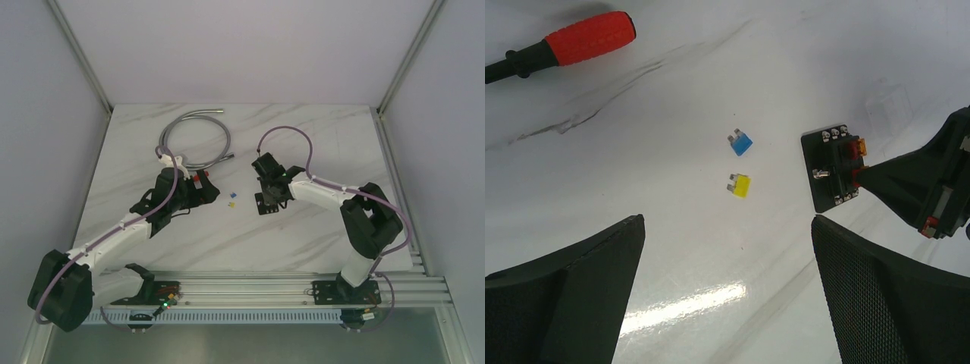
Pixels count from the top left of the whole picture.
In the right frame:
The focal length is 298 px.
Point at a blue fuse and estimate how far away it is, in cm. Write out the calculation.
Position in the image: (742, 143)
Endpoints: (731, 134), (746, 150)
Span in the image = √((746 − 731)² + (150 − 134)²) = 22 px
Actual span ≈ 1.9 cm
Distance = focal length × actual span / span in the image = 298 × 1.9 / 22 = 25.7 cm
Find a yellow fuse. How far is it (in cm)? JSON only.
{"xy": [740, 186], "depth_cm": 26.9}
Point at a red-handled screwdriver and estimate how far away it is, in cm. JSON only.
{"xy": [584, 38], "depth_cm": 18.8}
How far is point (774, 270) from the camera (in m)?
0.291
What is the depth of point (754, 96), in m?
0.278
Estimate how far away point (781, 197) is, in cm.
29.5
